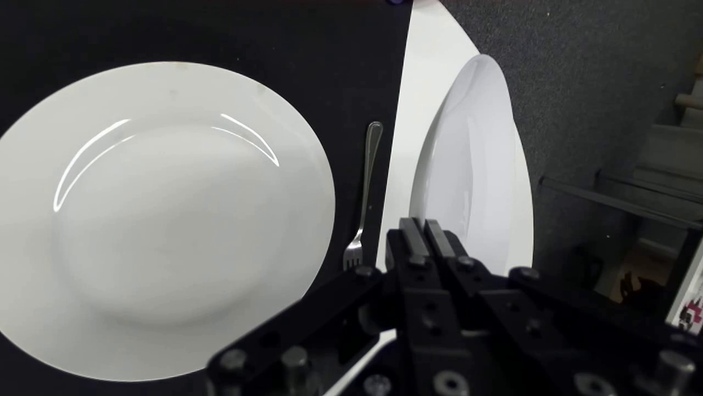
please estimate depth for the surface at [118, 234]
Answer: 25.7 cm.
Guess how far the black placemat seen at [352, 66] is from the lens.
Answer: 32.9 cm.
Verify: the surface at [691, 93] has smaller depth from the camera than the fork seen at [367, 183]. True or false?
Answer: False.
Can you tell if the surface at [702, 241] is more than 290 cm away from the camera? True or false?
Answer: False.
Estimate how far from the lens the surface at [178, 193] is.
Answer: 27.2 cm.
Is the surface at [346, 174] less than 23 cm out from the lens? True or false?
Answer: False.
